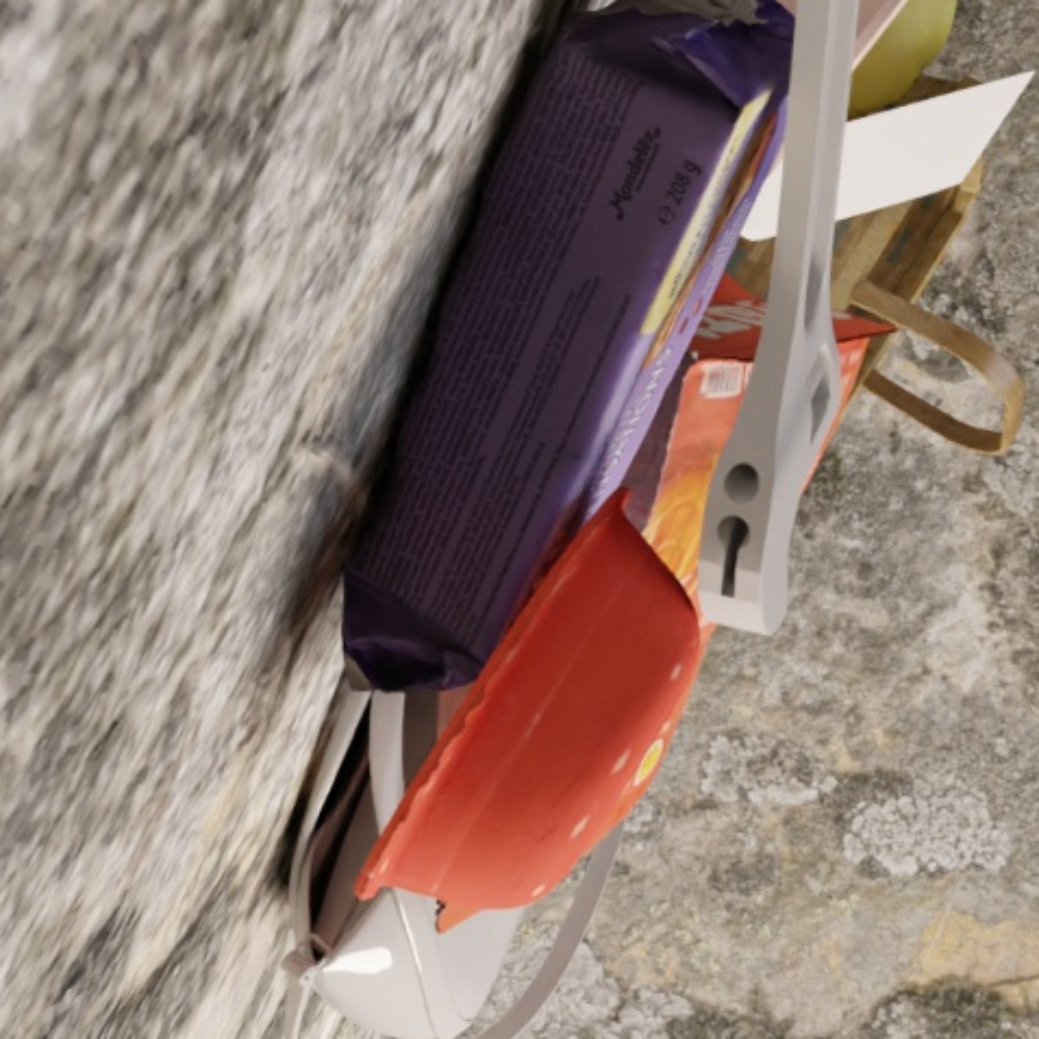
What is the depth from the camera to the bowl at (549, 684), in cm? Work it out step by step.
Opposite edges: (621, 497), (362, 899)
Physical size across the line of sight ≈ 12.9 cm
Size in pixels = √((621 - 362)² + (899 - 497)²) = 478 px
Focal length ≈ 1990 px
Depth = focal length · physical size / size in pixels = 1990 · 12.9 / 478 = 53.7 cm
